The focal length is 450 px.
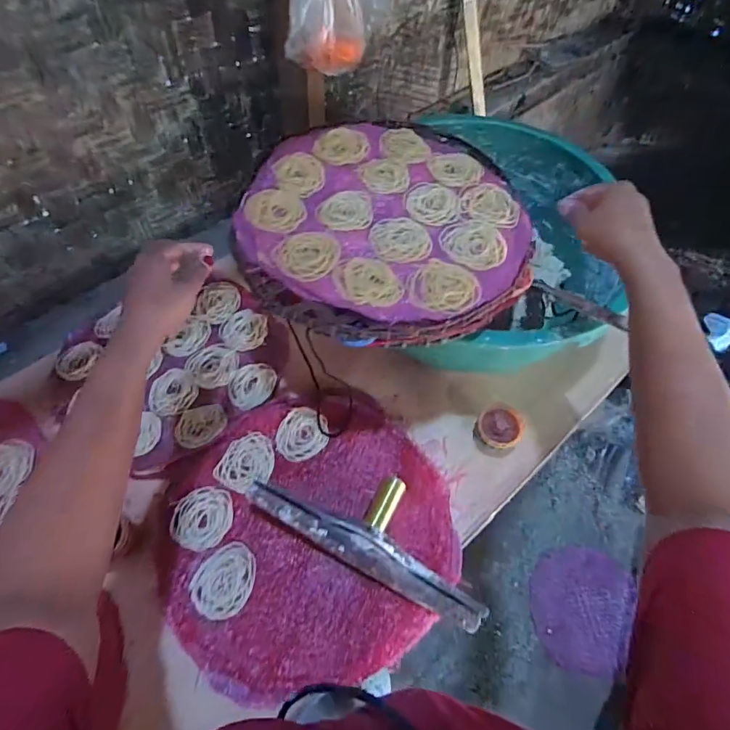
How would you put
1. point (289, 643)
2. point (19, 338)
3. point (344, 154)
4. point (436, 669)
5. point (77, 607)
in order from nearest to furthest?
point (77, 607), point (289, 643), point (344, 154), point (19, 338), point (436, 669)

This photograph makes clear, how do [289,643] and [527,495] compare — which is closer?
[289,643]

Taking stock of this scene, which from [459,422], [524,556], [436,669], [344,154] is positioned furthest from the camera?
[524,556]

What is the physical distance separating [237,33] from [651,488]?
0.916 m

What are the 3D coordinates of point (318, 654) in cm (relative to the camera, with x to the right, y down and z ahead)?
(-5.6, 34.3, 53.3)

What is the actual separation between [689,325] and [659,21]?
71.61 inches

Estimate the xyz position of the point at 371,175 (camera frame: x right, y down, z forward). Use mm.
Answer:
(9, -259, 613)

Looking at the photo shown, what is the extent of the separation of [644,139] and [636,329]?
1.835m

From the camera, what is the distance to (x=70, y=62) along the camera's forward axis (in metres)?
0.655

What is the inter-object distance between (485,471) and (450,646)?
100.7 centimetres

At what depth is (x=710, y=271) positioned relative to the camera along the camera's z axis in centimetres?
151.1

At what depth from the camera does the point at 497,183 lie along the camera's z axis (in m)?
0.616

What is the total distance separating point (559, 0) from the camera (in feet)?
4.318

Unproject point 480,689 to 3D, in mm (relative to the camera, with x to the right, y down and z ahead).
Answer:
(338, 952, 1318)

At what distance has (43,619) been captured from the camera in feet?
1.087

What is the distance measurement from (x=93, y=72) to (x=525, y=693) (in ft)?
5.773

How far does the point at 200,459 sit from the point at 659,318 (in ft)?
1.911

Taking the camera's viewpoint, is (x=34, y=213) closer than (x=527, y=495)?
Yes

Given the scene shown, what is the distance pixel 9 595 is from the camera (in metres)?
0.316

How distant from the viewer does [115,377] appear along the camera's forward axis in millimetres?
388

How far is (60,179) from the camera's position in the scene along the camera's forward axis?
75.9cm

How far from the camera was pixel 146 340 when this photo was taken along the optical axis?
0.404 metres

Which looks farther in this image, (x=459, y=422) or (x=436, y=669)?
(x=436, y=669)
